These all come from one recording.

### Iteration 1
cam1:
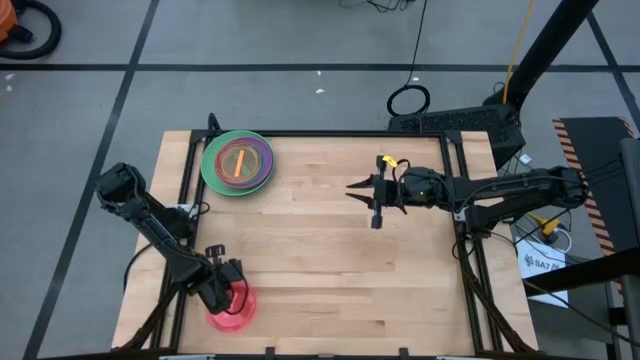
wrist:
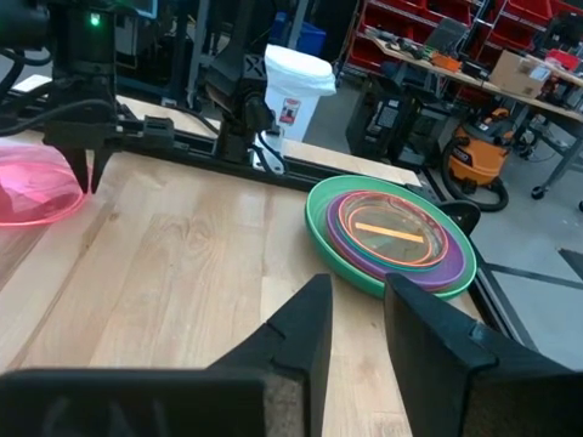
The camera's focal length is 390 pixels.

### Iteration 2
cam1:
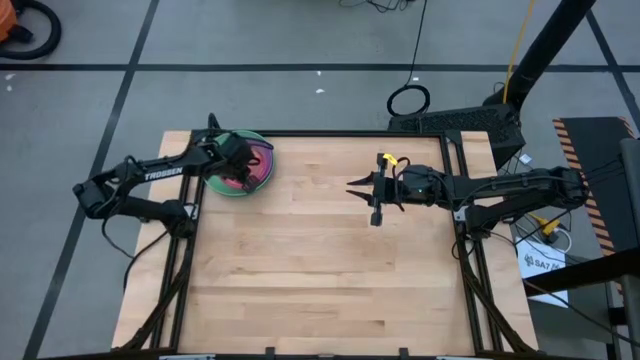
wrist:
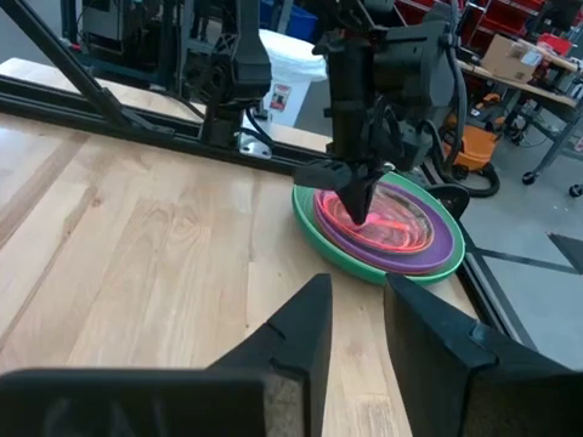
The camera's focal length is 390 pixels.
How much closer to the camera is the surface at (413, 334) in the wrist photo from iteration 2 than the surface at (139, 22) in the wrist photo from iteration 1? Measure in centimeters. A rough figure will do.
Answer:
245
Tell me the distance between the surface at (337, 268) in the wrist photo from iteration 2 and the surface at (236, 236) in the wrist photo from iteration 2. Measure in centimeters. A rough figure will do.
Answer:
13
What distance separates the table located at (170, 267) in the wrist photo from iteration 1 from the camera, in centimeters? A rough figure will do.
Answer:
44
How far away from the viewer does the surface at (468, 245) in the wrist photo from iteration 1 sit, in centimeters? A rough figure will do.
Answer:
55
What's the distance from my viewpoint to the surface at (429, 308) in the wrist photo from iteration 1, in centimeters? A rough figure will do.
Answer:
8
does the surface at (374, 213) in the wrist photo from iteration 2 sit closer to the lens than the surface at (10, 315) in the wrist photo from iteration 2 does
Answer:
No.
